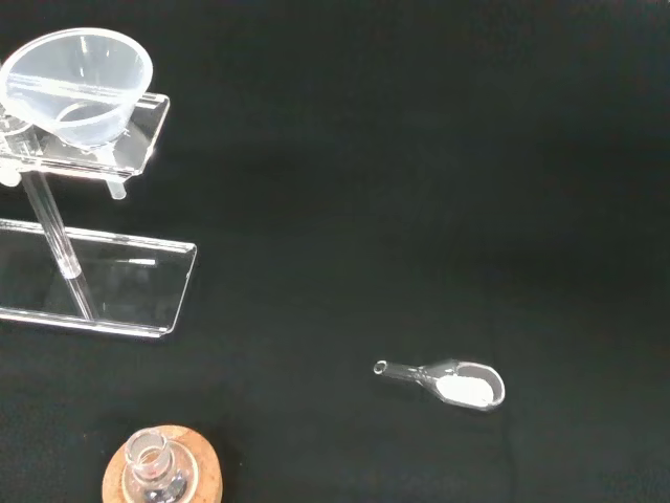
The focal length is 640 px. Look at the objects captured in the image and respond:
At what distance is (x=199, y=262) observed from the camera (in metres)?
0.591

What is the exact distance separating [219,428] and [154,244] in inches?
7.55

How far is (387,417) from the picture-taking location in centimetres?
51.4

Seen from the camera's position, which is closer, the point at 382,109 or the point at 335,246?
the point at 335,246

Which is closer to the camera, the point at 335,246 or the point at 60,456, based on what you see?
the point at 60,456

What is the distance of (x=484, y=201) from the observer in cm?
67.1

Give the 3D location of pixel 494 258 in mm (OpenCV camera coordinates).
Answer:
(153, 5, 626)

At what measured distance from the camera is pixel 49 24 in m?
0.790

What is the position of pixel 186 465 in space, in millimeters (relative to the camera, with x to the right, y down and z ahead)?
(-103, 146, 442)

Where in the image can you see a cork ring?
(159, 476)

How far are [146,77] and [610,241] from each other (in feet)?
1.576

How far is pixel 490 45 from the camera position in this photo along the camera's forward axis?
0.846 m

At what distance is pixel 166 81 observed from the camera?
745 millimetres

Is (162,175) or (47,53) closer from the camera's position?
(47,53)

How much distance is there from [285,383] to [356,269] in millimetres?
134

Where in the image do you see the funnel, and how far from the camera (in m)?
(76, 70), 0.428 m

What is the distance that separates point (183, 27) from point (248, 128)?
20.2cm

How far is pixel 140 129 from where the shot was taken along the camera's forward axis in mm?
424

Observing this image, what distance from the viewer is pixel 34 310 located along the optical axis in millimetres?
543
